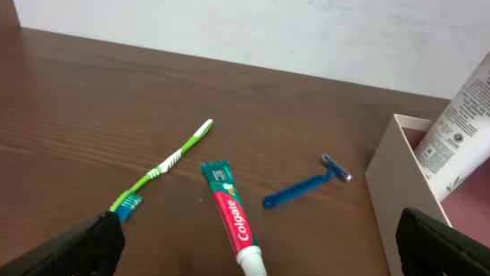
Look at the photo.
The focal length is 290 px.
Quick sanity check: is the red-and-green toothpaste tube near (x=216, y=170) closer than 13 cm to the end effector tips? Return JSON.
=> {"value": false}
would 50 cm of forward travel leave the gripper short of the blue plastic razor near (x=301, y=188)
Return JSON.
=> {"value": false}
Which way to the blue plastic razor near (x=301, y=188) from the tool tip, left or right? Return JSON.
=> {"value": "right"}
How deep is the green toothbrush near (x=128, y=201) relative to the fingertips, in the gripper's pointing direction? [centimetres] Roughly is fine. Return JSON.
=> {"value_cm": 14}
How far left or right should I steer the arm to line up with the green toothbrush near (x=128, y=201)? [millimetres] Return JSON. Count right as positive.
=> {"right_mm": -119}
